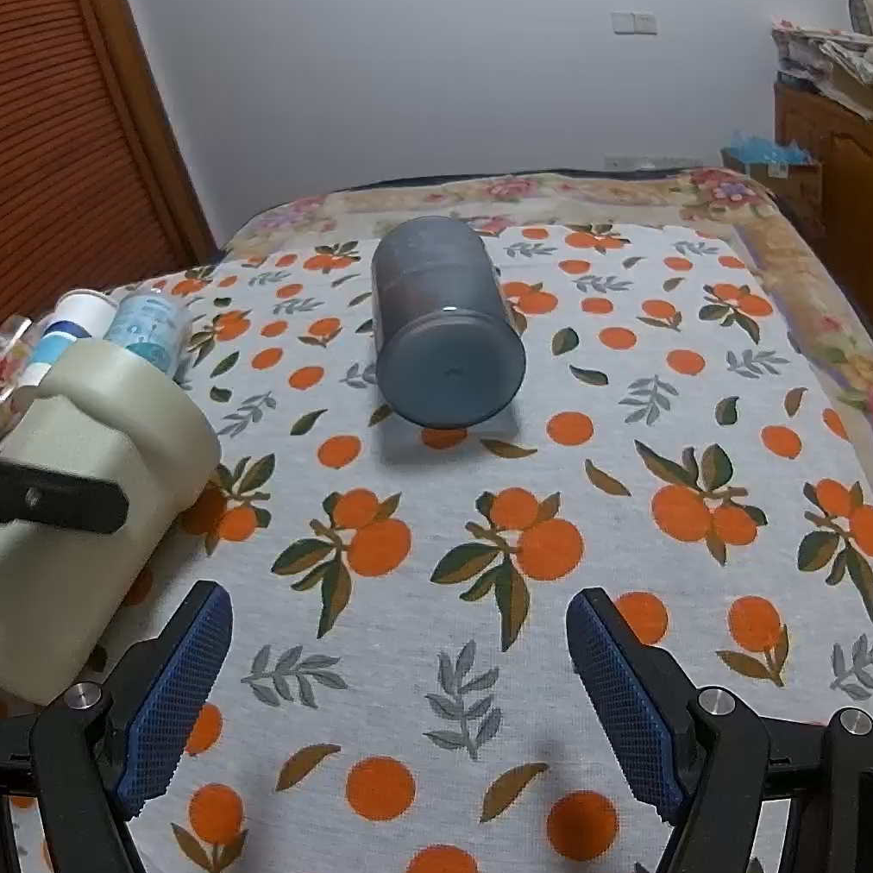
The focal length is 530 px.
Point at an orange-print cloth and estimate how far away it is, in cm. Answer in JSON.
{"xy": [586, 567], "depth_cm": 17.8}
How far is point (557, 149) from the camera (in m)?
1.840
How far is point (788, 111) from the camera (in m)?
1.312
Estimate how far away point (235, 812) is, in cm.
13.7
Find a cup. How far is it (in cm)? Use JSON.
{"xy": [57, 596], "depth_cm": 15.7}
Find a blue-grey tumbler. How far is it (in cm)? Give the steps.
Position in the image: (448, 342)
Endpoints: (374, 326), (512, 320)
Span in pixels = sqrt((512 - 374)^2 + (326 - 320)^2) = 138 px
Actual span: about 5.8 cm
Depth = focal length * actual span / span in pixels = 530 * 5.8 / 138 = 22.3 cm
